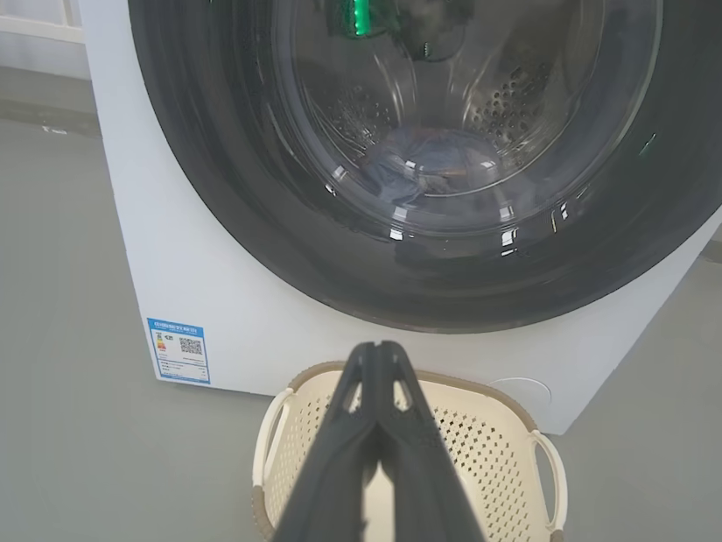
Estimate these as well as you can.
(1) How far off is the point at (x=473, y=317) from whoever took this picture, in centimetres?
Solution: 42.7
(2) How far off is the point at (x=386, y=189) from whoever took this picture, in centimetres?
Solution: 44.6
(3) How far off is the point at (x=247, y=188) from whoever took this picture, in centimetres?
Solution: 39.3
(4) How far off is the point at (x=496, y=397) from whoever took this picture, in centimetres?
Solution: 50.0
(5) How far off is the point at (x=487, y=420) from whoever took this picture, in centimetres?
Solution: 51.5
(6) How far off is the point at (x=414, y=102) from whoever took this picture, in centimetres?
Solution: 38.1
(7) In the actual world, the point at (x=487, y=420) is how far from the point at (x=289, y=13), in centimetres?
Solution: 47.9
(8) Please compute the straight-line distance between the point at (x=386, y=189) and the point at (x=473, y=317). Measure in centimetres.
Solution: 16.0
